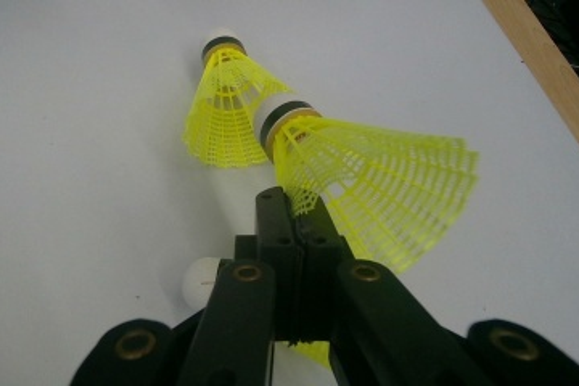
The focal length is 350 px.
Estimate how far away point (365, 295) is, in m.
0.066
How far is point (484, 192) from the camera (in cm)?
24.9
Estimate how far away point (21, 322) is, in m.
0.157
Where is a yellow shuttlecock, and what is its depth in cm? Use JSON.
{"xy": [237, 84], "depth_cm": 18.0}
